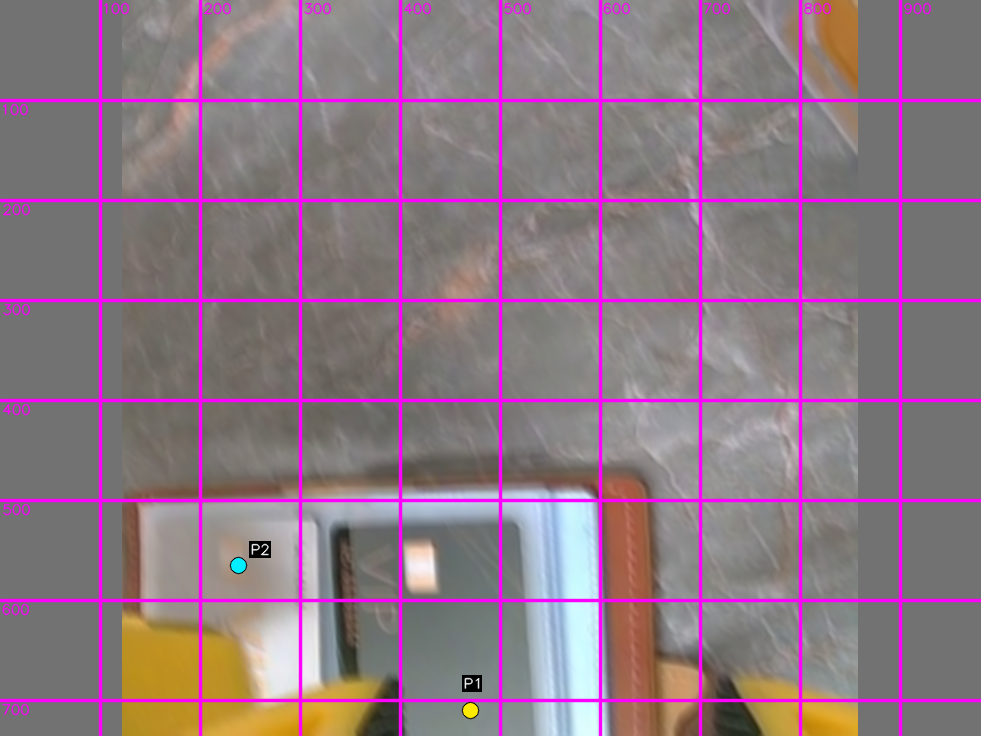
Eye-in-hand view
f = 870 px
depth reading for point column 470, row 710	20.1 cm
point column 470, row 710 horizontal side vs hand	Left
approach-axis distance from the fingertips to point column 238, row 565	11.8 cm
